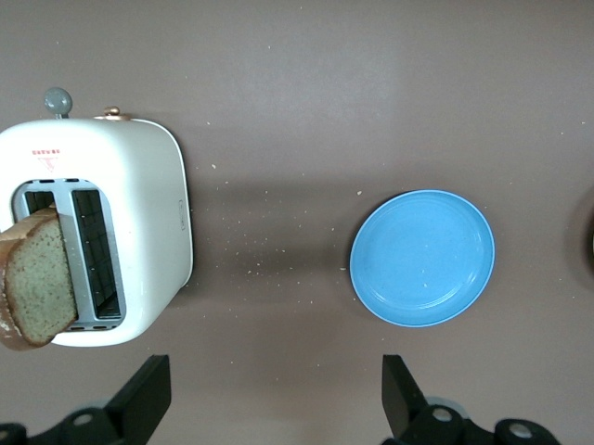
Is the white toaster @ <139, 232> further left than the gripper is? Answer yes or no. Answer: Yes.
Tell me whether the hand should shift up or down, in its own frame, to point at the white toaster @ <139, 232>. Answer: It's up in the gripper's frame.
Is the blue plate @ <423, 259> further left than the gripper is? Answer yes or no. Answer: No.
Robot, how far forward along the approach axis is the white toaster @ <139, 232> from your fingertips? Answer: Looks like 17.4 centimetres.
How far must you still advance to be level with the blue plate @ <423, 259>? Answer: Close to 34.2 centimetres.
